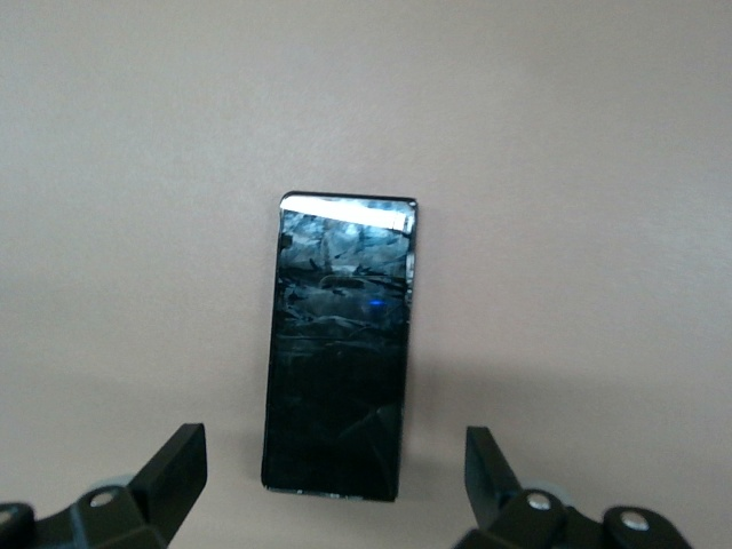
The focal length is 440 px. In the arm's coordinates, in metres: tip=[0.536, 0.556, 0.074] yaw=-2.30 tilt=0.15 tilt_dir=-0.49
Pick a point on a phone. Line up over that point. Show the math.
Phone: at (340, 365)
Spot straight below the gripper: (350, 397)
Offset right in the picture ≈ -0.005 m
Offset up in the picture ≈ 0.017 m
Picture right, in the arm's axes = (cos(yaw), sin(yaw)) = (cos(-2.30), sin(-2.30)) = (-0.666, -0.746)
Picture up, in the arm's axes = (-sin(yaw), cos(yaw)) = (0.746, -0.666)
Move = offset right · picture right + offset up · picture up = -0.005 · (-0.666, -0.746) + 0.017 · (0.746, -0.666) = (0.016, -0.008) m
Goal = tip + move = (0.536, 0.556) + (0.016, -0.008) = (0.552, 0.548) m
Distance to move = √(0.016² + (-0.008)²) = 0.018 m
Already lined up (within 0.02 m)? 0.018 < 0.02, so yes
